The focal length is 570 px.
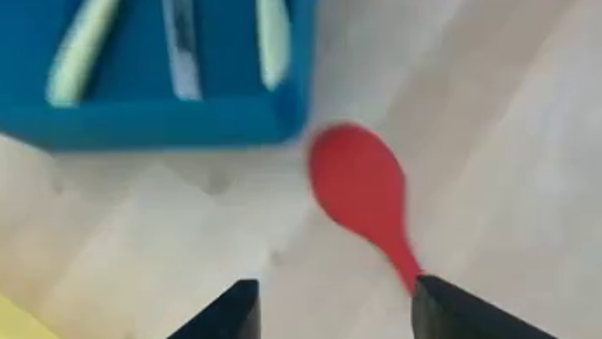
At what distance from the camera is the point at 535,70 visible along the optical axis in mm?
278

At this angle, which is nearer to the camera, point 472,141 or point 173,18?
point 472,141

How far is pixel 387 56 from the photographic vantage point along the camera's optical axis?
11.73 inches

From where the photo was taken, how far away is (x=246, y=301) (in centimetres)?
9.1

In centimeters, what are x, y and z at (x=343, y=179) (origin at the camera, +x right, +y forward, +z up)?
(2.0, 27.4, -0.5)

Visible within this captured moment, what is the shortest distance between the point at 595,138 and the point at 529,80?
0.04 m

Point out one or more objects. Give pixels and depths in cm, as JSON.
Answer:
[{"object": "red spoon", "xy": [362, 193], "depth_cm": 26.9}]

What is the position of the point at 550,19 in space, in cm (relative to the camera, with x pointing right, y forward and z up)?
(12.3, 28.6, 7.4)

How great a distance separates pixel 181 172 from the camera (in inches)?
11.56

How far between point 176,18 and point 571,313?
0.25m

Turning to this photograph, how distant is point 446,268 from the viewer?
0.25m

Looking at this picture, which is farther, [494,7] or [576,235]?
[494,7]

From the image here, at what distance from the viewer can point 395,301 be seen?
0.807 feet

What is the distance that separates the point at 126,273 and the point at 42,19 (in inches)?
6.93

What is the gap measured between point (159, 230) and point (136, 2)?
0.494 ft

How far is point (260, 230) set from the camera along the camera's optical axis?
0.27m

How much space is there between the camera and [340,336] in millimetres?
246

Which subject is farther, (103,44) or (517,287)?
(103,44)
